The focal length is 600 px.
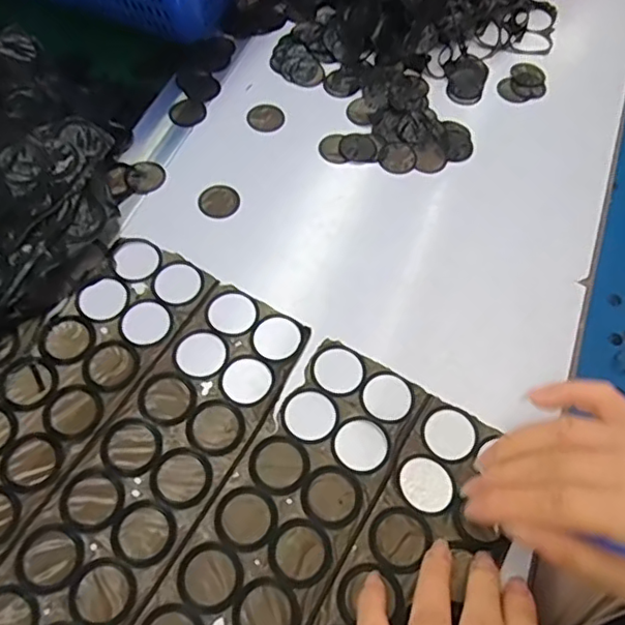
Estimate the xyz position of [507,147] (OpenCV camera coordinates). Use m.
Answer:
(0.148, -0.125, 0.456)

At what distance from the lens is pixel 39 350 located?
35.8 cm

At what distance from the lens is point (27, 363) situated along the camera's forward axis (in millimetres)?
353

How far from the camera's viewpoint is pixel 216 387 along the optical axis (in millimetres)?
354

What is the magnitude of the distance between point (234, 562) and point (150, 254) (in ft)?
0.65

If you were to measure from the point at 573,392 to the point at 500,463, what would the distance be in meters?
0.05

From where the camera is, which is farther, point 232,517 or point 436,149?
point 436,149

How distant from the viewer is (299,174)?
0.43m

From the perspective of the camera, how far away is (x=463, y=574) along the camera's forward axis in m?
0.31

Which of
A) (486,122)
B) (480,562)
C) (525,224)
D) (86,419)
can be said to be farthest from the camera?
(486,122)

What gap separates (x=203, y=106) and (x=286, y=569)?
33.2cm

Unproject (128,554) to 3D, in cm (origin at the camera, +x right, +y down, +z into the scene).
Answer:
(-9.4, 12.3, 30.8)

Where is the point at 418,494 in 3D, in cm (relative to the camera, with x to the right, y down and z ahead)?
(5.8, 9.9, 32.8)

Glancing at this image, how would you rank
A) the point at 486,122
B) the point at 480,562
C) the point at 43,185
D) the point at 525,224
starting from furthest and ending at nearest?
the point at 486,122, the point at 525,224, the point at 43,185, the point at 480,562

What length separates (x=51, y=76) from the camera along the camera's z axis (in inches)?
16.63

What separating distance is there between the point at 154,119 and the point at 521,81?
11.39 inches

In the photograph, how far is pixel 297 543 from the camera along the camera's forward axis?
1.029 ft

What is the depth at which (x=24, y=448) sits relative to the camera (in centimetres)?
33.0

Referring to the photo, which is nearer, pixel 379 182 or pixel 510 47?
pixel 379 182

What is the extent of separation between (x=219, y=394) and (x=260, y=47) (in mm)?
296

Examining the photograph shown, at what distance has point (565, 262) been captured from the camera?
0.41 meters

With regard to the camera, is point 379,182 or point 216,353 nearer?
point 216,353

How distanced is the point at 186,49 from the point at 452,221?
26.4 centimetres
